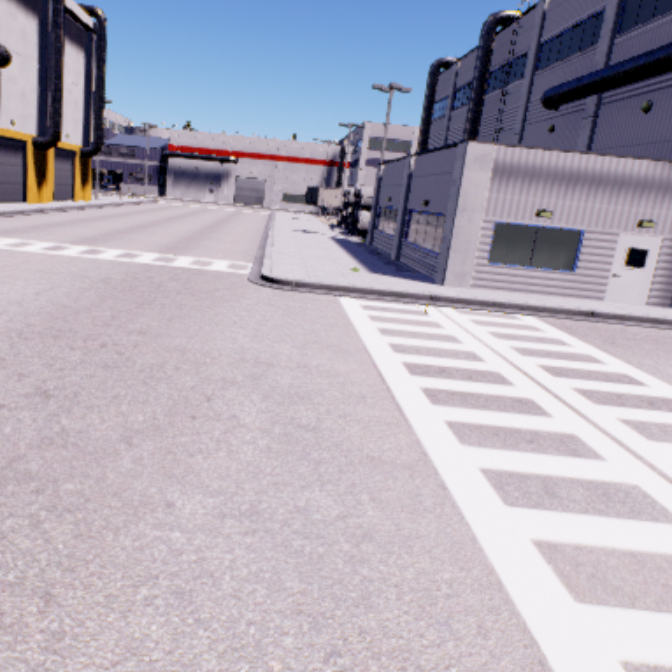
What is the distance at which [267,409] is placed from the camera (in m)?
7.76

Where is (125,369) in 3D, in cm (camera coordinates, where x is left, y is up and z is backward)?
(332, -52, -844)

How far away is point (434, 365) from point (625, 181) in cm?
1342

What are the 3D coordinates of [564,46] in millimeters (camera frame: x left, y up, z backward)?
(-11927, 15543, -31427)

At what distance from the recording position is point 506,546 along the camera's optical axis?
18.0 feet

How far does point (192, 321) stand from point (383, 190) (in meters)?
24.4

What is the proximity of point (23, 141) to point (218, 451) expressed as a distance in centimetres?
4054

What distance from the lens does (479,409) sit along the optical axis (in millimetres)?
9066

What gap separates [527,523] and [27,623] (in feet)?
15.0

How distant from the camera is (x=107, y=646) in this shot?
3.52 m

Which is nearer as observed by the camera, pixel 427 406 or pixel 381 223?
pixel 427 406

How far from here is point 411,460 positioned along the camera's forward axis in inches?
273

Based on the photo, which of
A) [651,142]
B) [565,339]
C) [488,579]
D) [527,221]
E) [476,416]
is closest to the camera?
[488,579]

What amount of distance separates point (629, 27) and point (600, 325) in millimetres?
16038

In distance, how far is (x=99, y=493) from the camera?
511cm

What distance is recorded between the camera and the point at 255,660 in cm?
367

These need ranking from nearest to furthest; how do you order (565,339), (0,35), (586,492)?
(586,492) < (565,339) < (0,35)

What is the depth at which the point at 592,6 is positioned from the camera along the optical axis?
28.7 metres

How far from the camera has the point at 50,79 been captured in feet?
122

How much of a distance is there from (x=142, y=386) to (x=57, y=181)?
44.1m

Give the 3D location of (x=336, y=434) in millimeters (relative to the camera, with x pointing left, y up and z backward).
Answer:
(46, -1242, -7321)

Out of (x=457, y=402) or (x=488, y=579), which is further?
(x=457, y=402)

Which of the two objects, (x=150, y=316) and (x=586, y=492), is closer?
(x=586, y=492)
